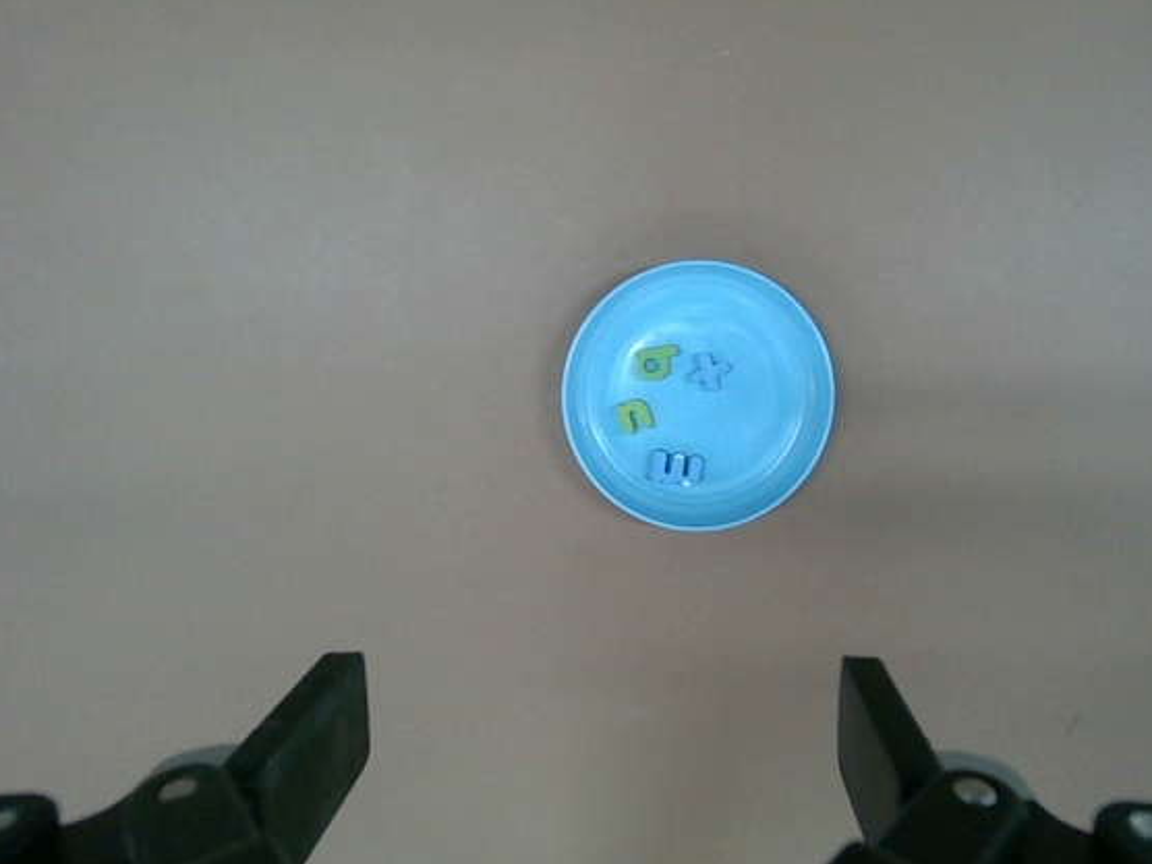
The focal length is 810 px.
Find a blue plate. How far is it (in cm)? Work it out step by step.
Position in the image: (699, 380)
Opposite edges: (562, 395), (833, 395)
Apparent size = 833 − 562 = 271 px
True size ≈ 19.9 cm
Depth = focal length × true size / apparent size = 810 × 19.9 / 271 = 59.5 cm
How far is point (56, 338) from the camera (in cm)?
59.5
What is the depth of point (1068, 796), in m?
0.660
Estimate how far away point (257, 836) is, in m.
0.091
